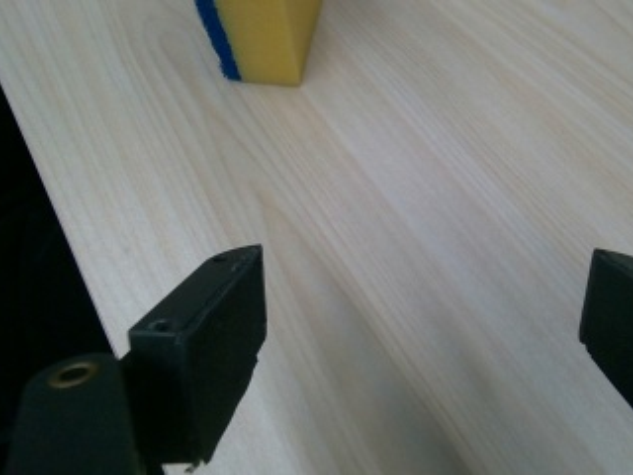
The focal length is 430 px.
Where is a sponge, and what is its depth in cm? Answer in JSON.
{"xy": [260, 30], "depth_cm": 16.3}
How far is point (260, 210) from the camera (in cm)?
16.3
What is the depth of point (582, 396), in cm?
13.7
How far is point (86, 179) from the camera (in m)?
0.169
